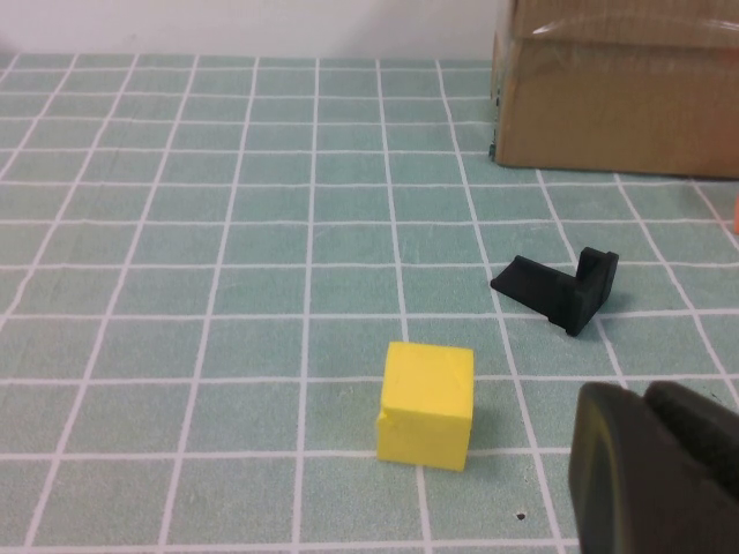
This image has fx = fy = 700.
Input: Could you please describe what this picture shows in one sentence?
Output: A yellow block and a small black angled object sit on a grey-green surface marked with a grid of pale lines, with a brown box at the back right and part of a dark gripper at the lower right.
Input: how far apart the spot at (x=284, y=91) and the yellow block at (x=426, y=404)
Round it.
Output: Around 14 inches.
Input: What's the distance from my viewpoint to the yellow block at (x=426, y=404)? Round it.
Output: It's about 10 inches away.
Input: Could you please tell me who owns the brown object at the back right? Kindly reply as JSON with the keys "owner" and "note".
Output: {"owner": null, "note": "I'm sorry, but the photo doesn't show who owns it, so I can't tell."}
Input: The spot at (x=284, y=91) vs the spot at (x=184, y=359): how much deeper into the scene is the first? Round it.
Output: About 8 inches further away.
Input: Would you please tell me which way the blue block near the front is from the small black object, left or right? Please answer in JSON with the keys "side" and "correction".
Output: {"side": "left", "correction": "The block near the front is actually yellow, not blue."}
